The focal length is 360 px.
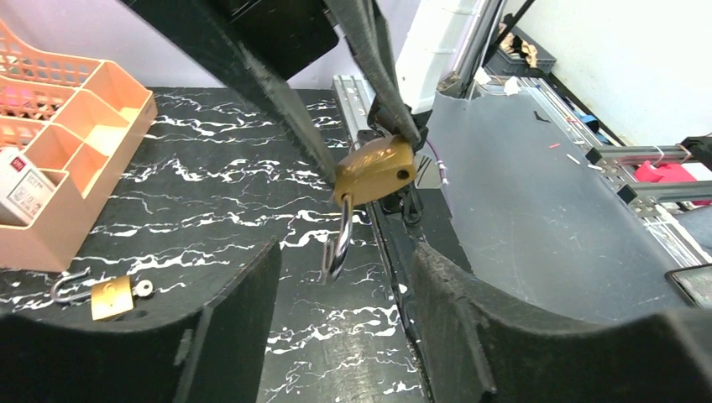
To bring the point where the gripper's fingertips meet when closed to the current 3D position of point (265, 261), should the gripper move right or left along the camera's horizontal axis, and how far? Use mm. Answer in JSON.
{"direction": "left", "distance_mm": 26}

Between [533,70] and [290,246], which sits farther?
[533,70]

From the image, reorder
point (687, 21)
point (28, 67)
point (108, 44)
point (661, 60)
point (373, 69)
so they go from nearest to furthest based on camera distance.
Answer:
1. point (373, 69)
2. point (28, 67)
3. point (108, 44)
4. point (687, 21)
5. point (661, 60)

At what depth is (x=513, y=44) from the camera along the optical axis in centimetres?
256.5

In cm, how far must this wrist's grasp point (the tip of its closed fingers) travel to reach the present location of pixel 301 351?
31.1

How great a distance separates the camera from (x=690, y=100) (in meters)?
1.865

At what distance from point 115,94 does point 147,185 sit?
0.183 m

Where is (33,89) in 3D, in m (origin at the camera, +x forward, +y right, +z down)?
(0.506, -0.447, -0.163)

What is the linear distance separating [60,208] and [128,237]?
0.085 m

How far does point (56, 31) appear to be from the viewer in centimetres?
61.3

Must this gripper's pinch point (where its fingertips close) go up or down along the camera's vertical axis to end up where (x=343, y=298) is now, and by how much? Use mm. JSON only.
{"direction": "down", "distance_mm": 102}

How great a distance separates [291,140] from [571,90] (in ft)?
9.661

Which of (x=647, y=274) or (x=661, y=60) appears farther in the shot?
(x=661, y=60)

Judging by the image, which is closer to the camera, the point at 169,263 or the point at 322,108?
the point at 169,263

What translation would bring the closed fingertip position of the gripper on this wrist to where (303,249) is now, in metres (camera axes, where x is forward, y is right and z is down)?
(0.356, -0.061, 0.044)

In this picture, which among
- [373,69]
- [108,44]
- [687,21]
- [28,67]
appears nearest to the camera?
[373,69]

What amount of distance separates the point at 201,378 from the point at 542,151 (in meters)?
0.826

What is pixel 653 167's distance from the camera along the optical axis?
2.525ft

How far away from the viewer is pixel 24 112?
0.545m

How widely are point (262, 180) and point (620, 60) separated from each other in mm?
2550

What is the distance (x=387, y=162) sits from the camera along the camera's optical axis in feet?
0.501

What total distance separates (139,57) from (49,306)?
47.8 cm

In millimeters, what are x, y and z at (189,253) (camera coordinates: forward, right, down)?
(474, -210, 64)

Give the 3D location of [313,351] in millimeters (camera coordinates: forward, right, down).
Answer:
(419, -41, 169)

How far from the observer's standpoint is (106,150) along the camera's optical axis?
1.764 ft

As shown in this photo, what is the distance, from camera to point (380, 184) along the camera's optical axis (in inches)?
6.10

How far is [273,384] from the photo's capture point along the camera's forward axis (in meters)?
0.389
